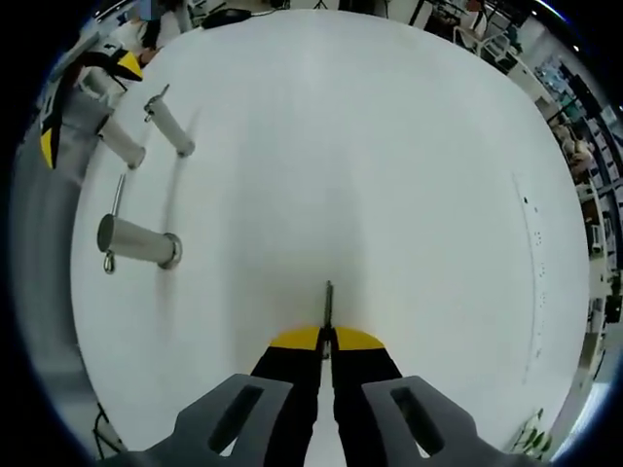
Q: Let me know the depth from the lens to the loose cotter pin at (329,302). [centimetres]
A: 12.4cm
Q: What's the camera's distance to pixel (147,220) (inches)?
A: 4.8in
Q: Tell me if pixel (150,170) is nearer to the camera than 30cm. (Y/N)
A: Y
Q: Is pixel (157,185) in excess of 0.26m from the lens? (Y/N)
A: N
